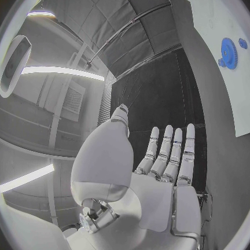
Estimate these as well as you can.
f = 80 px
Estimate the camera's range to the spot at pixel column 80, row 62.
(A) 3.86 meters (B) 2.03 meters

B

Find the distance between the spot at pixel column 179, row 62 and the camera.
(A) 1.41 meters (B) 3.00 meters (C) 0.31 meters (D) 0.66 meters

D

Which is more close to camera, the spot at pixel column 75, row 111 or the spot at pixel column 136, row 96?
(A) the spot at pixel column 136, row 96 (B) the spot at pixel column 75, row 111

A

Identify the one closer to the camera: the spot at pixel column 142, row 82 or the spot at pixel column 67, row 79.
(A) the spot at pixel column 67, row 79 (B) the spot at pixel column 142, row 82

B

